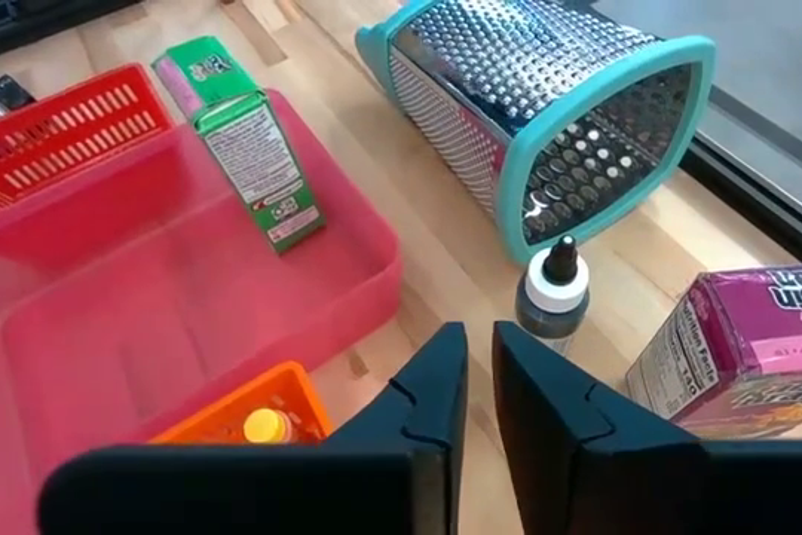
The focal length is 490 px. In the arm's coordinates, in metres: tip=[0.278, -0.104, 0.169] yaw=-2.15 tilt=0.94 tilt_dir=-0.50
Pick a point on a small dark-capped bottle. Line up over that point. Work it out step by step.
Small dark-capped bottle: pixel (551, 290)
Going straight down, the gripper lands at: (500, 479)
Gap right in the image ≈ 0.028 m
Gap up in the image ≈ 0.061 m
Image right, in the arm's axes = (cos(yaw), sin(yaw)) = (cos(-2.15), sin(-2.15)) = (-0.547, -0.837)
Image up, in the arm's axes = (-sin(yaw), cos(yaw)) = (0.837, -0.547)
Move = gap right * image right + gap up * image up = 0.028 * (-0.547, -0.837) + 0.061 * (0.837, -0.547) = (0.036, -0.057) m
Goal = tip + move = (0.278, -0.104) + (0.036, -0.057) = (0.314, -0.161) m
Distance to move = sqrt(0.036^2 + (-0.057)^2) = 0.067 m
Lined up to begin with (within 0.02 m)? 0.067 >= 0.02, so no
